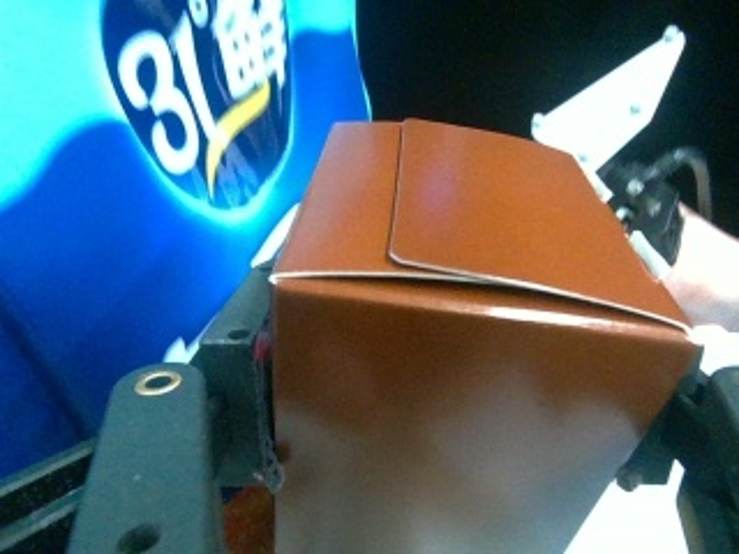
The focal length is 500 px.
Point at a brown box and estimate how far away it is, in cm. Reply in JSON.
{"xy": [483, 349], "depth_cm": 6.8}
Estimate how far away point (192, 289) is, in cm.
11.0
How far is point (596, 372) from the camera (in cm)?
7.0
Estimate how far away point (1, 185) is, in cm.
7.2
